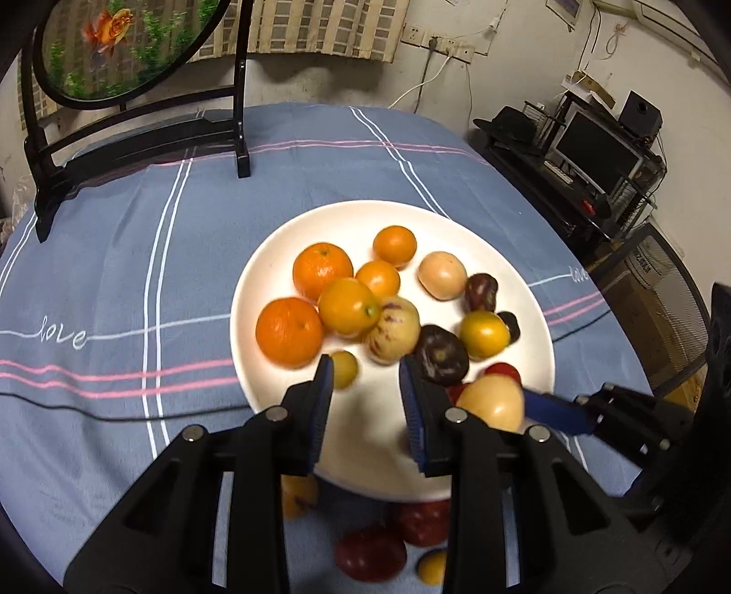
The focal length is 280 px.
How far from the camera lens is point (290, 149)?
13.96 inches

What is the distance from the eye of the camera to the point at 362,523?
0.423ft

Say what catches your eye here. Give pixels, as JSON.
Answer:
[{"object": "tablecloth", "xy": [114, 283]}]

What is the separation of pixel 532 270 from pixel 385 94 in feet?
3.117

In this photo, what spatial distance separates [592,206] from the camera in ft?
2.381

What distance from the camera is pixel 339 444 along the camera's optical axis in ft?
0.491

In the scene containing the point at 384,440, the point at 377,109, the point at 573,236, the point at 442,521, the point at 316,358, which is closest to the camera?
the point at 442,521

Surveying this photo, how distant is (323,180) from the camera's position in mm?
319

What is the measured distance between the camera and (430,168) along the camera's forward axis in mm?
378

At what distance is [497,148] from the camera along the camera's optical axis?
1.008 m

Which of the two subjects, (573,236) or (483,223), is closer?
(483,223)

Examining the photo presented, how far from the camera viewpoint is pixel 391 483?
12.7 cm

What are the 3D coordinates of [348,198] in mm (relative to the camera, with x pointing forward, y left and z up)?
(305, 19, 103)

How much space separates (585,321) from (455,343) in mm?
219

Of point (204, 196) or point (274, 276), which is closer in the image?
point (274, 276)

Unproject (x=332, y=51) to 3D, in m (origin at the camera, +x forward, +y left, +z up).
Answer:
(0.593, 0.095, 0.694)

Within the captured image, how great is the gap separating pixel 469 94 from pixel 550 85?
0.546 metres

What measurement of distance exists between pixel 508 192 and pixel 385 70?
0.782m
